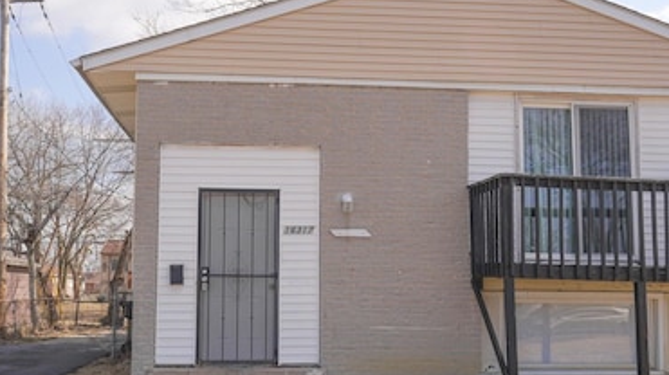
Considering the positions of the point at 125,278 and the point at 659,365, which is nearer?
the point at 659,365

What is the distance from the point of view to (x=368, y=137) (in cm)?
867

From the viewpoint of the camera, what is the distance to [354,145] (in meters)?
8.63

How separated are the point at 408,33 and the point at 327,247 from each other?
8.87 feet

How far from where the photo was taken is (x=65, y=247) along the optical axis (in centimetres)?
2893

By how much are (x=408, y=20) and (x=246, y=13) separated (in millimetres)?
1905

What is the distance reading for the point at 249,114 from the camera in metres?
8.50

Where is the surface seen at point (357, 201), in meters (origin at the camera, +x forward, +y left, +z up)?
(8.54, -0.26, -0.16)

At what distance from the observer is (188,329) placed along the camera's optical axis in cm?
816

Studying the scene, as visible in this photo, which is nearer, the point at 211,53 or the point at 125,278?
the point at 211,53

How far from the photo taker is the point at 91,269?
5562 centimetres

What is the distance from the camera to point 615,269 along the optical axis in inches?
311

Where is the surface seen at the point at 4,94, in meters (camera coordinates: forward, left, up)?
(17.73, 7.98, 2.24)

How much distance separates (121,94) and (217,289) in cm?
310

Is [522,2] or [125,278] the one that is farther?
[125,278]

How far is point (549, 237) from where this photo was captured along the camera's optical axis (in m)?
7.94

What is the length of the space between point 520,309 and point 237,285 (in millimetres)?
3340

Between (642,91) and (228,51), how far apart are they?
16.2 feet

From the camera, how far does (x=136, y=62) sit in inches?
331

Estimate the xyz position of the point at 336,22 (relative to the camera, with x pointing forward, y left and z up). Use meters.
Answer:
(8.80, -0.01, 1.92)

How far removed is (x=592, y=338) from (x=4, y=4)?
52.4ft
